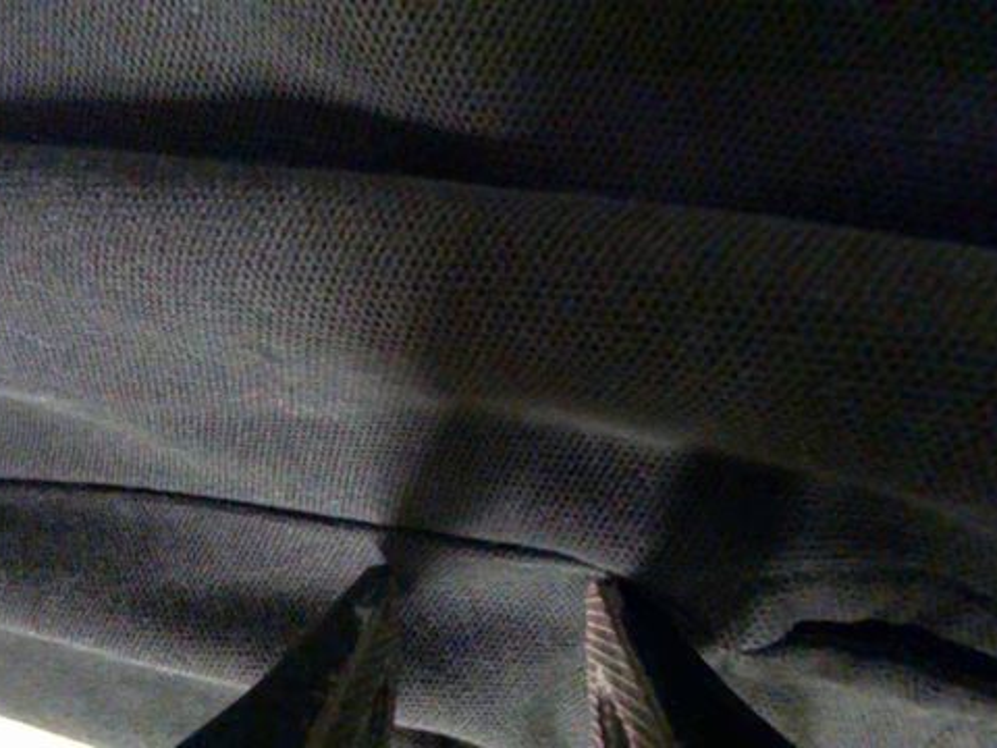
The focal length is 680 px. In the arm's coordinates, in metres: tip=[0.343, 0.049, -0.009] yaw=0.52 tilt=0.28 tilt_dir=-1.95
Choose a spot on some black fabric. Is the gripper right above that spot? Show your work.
Black fabric: pixel (595, 291)
Spot straight below the gripper: (497, 618)
Offset right in the picture ≈ 0.009 m
Offset up in the picture ≈ 0.052 m
Picture right, in the arm's axes = (cos(yaw), sin(yaw)) = (cos(0.52), sin(0.52)) = (0.868, 0.497)
Picture up, in the arm's axes = (-sin(yaw), cos(yaw)) = (-0.497, 0.868)
Move = offset right * picture right + offset up * picture up = 0.009 * (0.868, 0.497) + 0.052 * (-0.497, 0.868) = (-0.018, 0.050) m
Target = tip + move = (0.343, 0.049) + (-0.018, 0.050) = (0.325, 0.099) m
Length of the move = sqrt((-0.018)^2 + 0.050^2) = 0.053 m
Lined up (within 0.02 m)? 0.053 >= 0.02, so no
